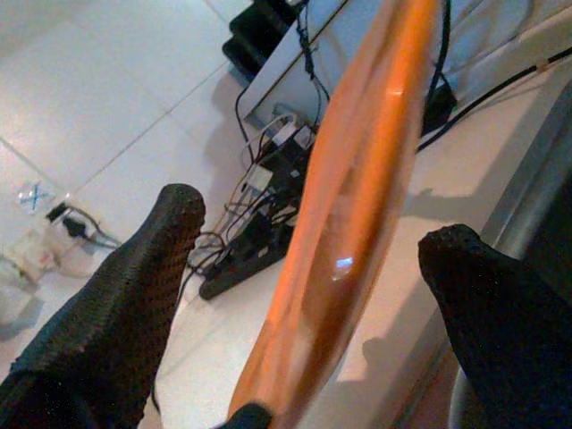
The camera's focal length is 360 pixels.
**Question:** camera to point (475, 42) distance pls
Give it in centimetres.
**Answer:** 41.0 cm.

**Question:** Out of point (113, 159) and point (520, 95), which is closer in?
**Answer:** Point (520, 95).

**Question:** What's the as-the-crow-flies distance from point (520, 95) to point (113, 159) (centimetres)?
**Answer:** 74.1 cm.

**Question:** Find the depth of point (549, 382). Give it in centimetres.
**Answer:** 6.0 cm.

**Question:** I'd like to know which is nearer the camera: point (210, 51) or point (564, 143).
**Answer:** Point (564, 143).

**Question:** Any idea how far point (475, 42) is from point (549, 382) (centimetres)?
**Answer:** 45.0 cm.

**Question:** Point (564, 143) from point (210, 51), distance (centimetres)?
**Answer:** 80.1 cm.

